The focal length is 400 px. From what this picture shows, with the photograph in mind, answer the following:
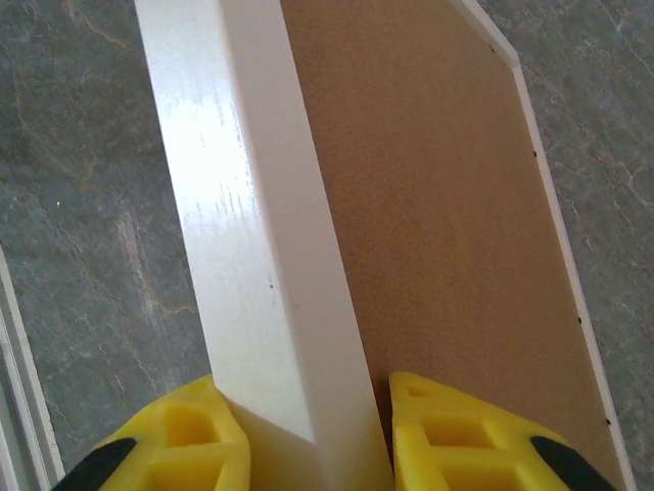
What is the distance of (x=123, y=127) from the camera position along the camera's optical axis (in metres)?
0.363

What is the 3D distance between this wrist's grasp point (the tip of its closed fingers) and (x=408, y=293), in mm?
38

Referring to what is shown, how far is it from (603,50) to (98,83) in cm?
46.5

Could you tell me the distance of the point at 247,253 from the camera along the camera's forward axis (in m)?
0.073

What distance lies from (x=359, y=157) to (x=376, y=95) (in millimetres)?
30

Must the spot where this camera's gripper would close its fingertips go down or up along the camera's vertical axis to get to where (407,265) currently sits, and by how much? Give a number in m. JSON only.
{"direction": "up", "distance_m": 0.028}

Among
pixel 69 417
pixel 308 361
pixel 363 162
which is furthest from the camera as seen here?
pixel 69 417

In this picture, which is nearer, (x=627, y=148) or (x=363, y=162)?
(x=363, y=162)

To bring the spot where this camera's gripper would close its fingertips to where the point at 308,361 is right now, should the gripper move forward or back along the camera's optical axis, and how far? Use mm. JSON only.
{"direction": "back", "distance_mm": 24}

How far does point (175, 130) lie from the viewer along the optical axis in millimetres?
82

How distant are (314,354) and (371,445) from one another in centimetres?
2.2

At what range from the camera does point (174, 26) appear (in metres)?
0.080

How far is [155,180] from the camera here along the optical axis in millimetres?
359

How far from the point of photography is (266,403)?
7.1 centimetres

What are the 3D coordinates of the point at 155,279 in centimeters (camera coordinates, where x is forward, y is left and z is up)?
(35.3, 15.6, -3.3)

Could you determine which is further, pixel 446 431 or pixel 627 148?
pixel 627 148

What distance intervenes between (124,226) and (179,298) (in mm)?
82

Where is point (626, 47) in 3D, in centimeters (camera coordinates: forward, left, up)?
(36.2, -27.1, 17.8)

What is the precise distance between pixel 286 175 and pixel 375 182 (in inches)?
1.76

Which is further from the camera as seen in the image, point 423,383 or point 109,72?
point 109,72

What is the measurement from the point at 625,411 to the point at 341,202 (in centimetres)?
38.2

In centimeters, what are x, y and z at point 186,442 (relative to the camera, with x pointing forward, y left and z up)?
(7.1, 2.6, -3.6)

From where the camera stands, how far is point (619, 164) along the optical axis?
0.355 m

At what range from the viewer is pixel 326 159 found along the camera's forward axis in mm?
100

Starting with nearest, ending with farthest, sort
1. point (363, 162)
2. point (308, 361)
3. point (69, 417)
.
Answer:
point (308, 361) → point (363, 162) → point (69, 417)

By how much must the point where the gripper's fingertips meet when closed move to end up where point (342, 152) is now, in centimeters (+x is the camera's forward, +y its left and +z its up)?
(1.3, -0.3, 5.9)

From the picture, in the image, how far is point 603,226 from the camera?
352mm
